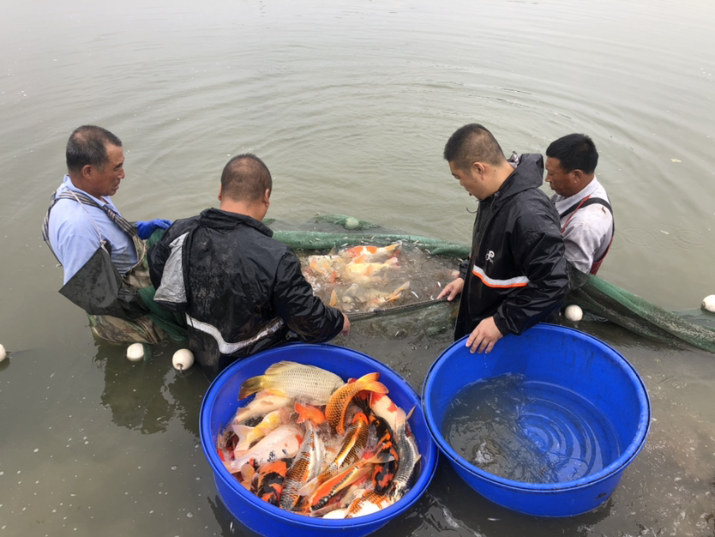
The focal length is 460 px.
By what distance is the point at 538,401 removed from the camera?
12.4 feet

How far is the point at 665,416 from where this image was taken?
362 centimetres

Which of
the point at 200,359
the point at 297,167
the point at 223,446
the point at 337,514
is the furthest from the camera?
the point at 297,167

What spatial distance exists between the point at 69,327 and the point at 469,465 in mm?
4005

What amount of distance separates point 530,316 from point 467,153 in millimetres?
1214

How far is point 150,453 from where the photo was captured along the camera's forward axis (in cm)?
340

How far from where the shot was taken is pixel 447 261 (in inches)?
203

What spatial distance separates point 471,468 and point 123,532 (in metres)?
2.22

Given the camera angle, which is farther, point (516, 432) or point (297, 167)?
point (297, 167)

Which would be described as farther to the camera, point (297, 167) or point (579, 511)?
point (297, 167)

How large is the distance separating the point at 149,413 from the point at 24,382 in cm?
122

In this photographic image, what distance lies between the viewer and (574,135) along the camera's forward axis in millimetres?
3879

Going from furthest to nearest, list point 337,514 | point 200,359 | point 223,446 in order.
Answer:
point 200,359
point 223,446
point 337,514

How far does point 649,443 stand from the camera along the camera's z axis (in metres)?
3.40

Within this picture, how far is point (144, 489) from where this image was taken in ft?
10.4

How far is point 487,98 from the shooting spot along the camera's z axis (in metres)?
10.8

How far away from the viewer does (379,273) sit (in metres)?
4.91

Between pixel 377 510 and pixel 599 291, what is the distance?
291 cm

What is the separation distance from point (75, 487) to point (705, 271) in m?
6.80

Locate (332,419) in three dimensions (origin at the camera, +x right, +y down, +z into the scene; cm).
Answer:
(-18, 107, 325)

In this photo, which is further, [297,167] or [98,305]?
[297,167]

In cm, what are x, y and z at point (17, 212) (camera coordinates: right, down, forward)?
(-482, -80, 650)

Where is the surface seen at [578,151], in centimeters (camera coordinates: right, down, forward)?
(183, -97, 380)
